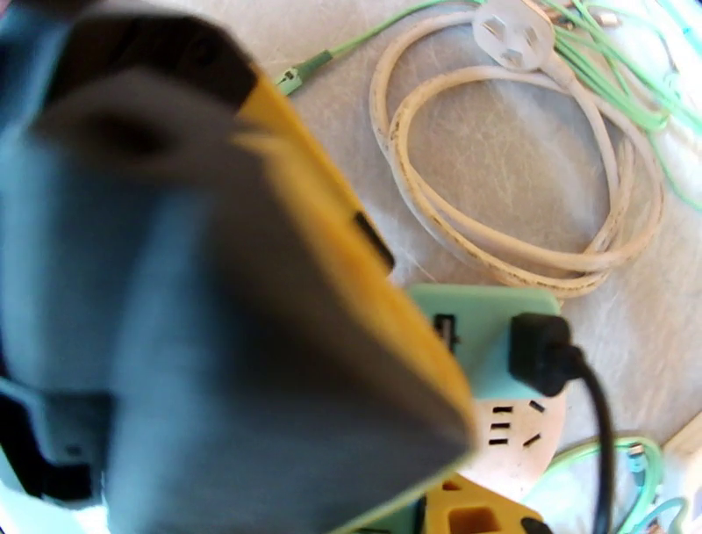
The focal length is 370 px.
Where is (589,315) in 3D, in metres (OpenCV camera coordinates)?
(0.103, 0.013, 0.145)

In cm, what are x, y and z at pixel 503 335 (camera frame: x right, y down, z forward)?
(3.1, 1.1, 7.7)

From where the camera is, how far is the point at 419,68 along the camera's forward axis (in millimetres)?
145

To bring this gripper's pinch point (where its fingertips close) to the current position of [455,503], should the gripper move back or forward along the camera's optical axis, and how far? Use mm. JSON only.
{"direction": "back", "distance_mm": 21}

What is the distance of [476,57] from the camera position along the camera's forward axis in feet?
0.464

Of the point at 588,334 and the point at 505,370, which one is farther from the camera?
the point at 588,334

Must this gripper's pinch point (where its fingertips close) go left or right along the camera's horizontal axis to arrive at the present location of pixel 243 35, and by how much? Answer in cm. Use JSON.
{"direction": "left", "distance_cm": 6.5}

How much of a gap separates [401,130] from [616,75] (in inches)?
5.08

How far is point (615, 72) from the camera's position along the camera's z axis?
0.430 feet

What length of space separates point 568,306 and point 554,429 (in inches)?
2.48

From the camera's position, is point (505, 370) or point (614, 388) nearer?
point (505, 370)

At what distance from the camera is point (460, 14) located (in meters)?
0.139

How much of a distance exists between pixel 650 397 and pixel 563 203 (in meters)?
0.116

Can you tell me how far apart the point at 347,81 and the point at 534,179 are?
3.72 inches

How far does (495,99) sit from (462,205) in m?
0.054

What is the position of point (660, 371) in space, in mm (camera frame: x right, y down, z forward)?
(159, 45, 141)

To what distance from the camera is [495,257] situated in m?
0.144

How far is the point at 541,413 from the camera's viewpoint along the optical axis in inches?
4.11

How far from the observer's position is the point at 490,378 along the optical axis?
7.7 centimetres

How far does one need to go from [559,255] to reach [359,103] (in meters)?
0.108

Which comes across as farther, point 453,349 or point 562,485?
point 562,485

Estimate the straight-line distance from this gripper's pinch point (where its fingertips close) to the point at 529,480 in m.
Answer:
0.061

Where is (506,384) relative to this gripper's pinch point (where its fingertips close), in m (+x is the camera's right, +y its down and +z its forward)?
(0.030, -0.027, -0.014)

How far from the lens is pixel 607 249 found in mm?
140

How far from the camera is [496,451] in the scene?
106 mm
